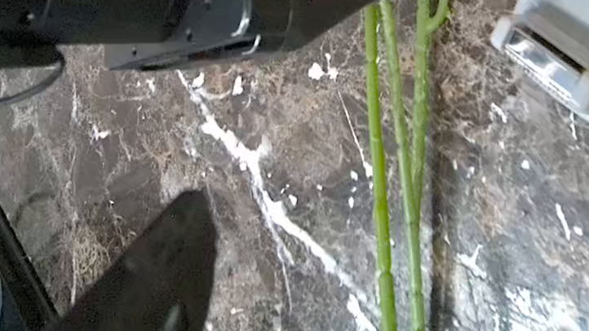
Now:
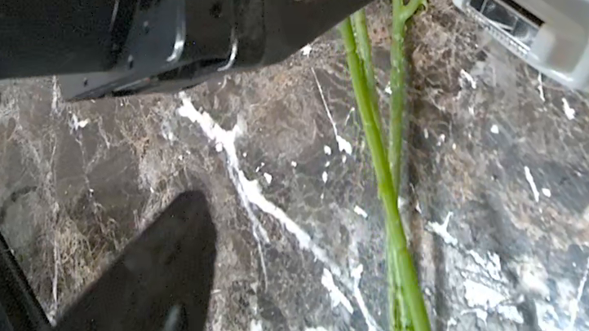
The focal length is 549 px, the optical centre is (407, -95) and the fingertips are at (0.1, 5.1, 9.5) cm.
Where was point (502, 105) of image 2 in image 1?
[533, 141]
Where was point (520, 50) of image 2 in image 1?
[554, 90]
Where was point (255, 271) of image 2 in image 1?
[279, 293]
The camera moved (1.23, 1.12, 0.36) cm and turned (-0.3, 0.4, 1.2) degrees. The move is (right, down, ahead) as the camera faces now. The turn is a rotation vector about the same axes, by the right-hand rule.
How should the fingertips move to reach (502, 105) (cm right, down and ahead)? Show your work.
In image 1: (533, 141)
Lens distortion: small
With the camera's turn undone = (533, 141) rotated by (0.3, -0.4, -1.2) degrees = (534, 135)
Parallax in x = 534 − 502 = 32 px
Pixels from centre = 534 − 407 = 127 px
Depth = (focal length × move right − pixels from centre × move ahead) / parallax = (549 × 1.23 − 127 × 0.36) / 32 = (675.27 − 45.72) / 32 = 629.55 / 32 = 19.7 cm
Right of the camera ≈ 3.4 cm
Down from the camera ≈ 6.7 cm
Offset = (right, down, depth) − fingertips = (3.4, 6.7, 19.7) − (0.1, 5.1, 9.5) = (3.3, 1.6, 10.2) cm
Is that point where the fingertips would close? no
